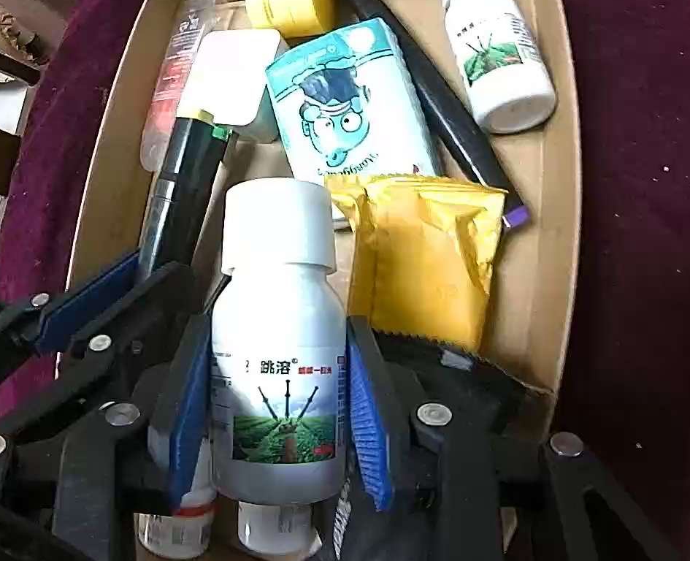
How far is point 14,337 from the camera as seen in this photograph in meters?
0.129

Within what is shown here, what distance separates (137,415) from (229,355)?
28mm

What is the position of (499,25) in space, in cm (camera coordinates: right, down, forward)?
(6.1, -9.0, 14.0)

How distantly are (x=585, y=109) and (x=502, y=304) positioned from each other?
0.295 ft

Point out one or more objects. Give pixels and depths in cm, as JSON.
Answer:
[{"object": "white plastic bottle", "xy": [277, 308], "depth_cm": 10.2}]

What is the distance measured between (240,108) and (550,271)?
140 millimetres

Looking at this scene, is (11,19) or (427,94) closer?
(427,94)

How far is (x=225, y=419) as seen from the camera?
0.333ft

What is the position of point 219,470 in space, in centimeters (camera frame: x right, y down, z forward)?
(-2.9, 4.8, 10.3)

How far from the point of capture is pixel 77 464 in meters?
0.062

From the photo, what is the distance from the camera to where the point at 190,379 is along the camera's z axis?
91 mm

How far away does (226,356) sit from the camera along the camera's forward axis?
0.335 feet

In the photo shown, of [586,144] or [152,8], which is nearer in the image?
[586,144]

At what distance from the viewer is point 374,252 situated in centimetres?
15.7

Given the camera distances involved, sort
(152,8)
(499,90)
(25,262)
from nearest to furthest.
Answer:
(499,90), (152,8), (25,262)

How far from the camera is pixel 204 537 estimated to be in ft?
0.567

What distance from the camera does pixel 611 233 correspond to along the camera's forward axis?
0.160 m

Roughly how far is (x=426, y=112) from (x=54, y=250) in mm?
222
